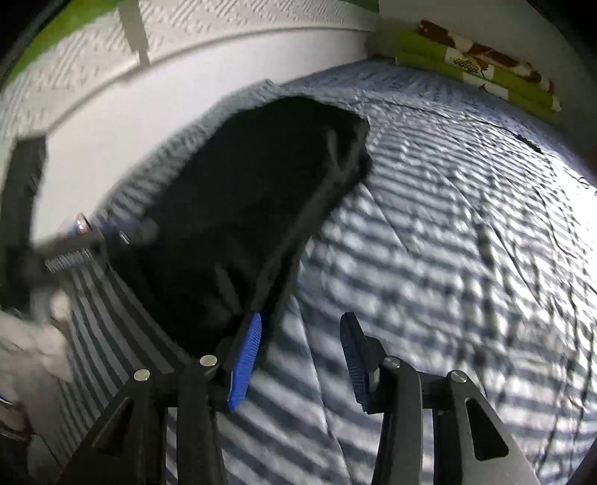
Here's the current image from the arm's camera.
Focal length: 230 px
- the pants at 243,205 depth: 0.191 m
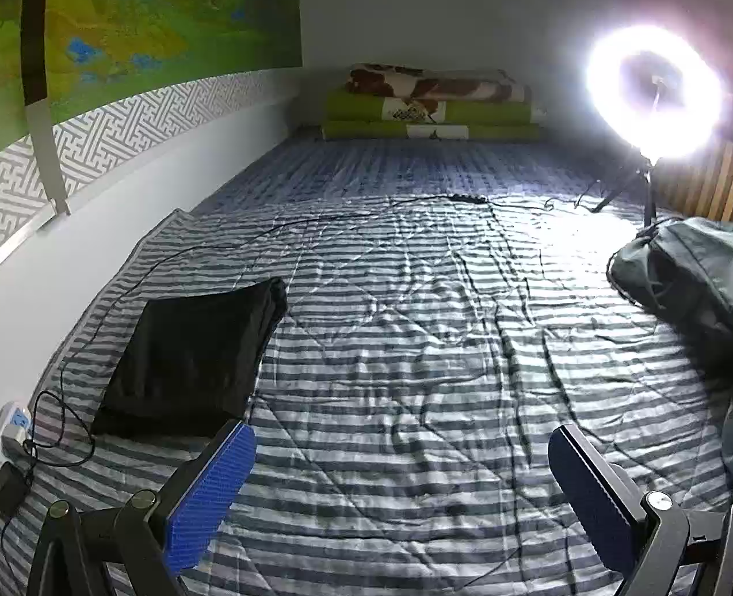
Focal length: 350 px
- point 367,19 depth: 1.380 m
